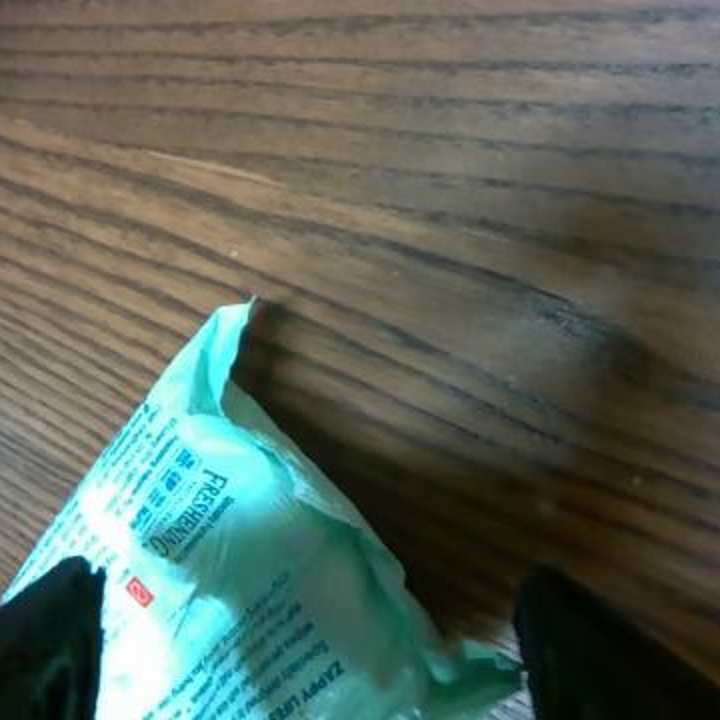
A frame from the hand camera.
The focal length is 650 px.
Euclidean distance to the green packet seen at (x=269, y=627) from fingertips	1.0 centimetres
